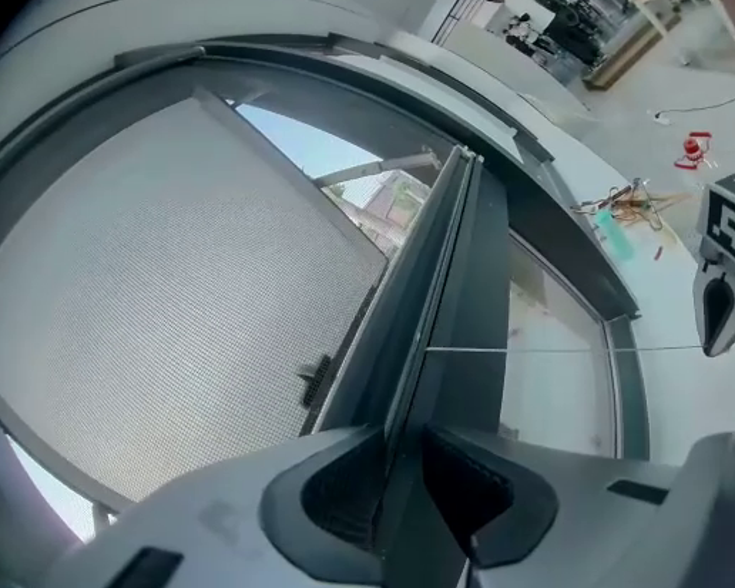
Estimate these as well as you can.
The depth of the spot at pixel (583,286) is 43.7 centimeters.
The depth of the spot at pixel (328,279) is 53.5 centimeters.
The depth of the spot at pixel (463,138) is 34.2 centimeters.
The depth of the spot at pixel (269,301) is 44.2 centimeters.
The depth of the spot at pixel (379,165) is 44.4 centimeters.
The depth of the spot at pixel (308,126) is 45.4 centimeters.
